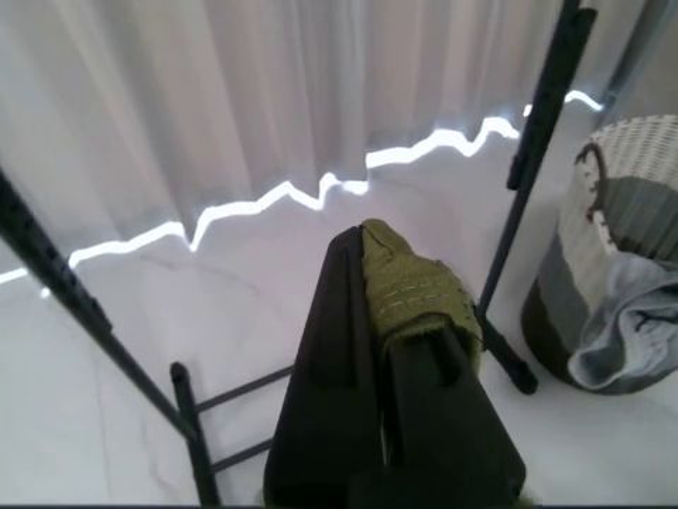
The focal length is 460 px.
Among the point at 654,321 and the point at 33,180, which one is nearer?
the point at 654,321

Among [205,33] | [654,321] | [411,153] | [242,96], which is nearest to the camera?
[654,321]

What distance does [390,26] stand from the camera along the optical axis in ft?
4.037

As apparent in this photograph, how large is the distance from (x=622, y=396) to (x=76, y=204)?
141.1cm

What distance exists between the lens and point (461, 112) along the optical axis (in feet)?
5.072

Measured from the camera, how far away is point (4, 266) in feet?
4.016

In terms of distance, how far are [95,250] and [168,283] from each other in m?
0.264

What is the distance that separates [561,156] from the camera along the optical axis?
1553 millimetres

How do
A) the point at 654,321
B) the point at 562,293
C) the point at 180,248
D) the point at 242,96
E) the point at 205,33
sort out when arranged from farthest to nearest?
the point at 180,248 → the point at 242,96 → the point at 205,33 → the point at 562,293 → the point at 654,321

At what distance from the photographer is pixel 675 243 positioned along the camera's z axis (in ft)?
3.316

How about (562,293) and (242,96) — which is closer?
(562,293)

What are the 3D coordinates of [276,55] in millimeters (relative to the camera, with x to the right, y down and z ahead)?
(-156, -496, 1140)

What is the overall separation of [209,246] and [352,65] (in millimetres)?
646

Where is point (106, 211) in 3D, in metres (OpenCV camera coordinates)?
(-0.643, -0.119, 1.250)

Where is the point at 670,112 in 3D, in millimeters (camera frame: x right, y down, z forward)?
(982, -421, 1376)

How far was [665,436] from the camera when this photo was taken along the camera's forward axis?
960 millimetres

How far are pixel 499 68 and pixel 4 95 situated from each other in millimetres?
1361

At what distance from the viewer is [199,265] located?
4.276 ft

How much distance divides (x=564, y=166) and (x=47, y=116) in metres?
1.488

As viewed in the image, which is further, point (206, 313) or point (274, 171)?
point (274, 171)

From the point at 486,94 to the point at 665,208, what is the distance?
2.297 ft

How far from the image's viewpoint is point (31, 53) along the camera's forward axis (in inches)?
36.52

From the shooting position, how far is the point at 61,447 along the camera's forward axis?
982 mm
